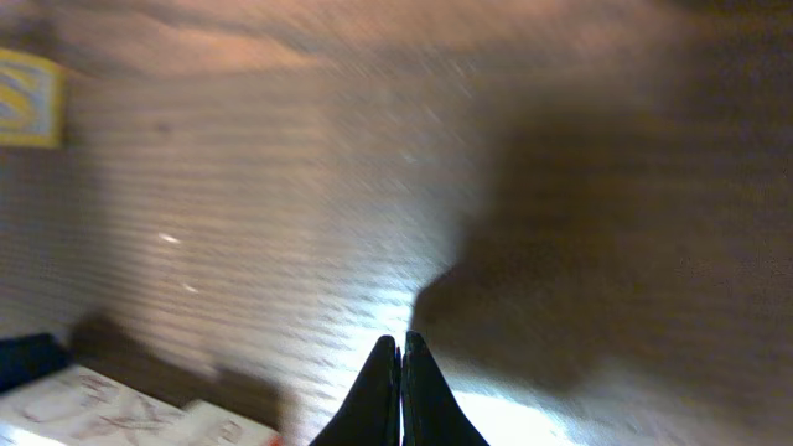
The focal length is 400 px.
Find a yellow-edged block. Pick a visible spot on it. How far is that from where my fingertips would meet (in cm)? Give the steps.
Where the fingertips would meet: at (392, 368), depth ≈ 9.5 cm
Yellow-edged block: at (25, 100), depth ≈ 13.4 cm
Ahead = object depth - fingertip depth = 13.4 - 9.5 = 3.9 cm
Right of the fingertips ≈ -12.3 cm
Down from the fingertips ≈ -7.5 cm
Straight-line distance = sqrt(ahead^2 + right^2 + down^2) = sqrt(3.9^2 + (-12.3)^2 + (-7.5)^2) = 14.9 cm
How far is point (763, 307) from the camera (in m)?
0.079
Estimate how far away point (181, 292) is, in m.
0.132
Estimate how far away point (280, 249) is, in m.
0.117
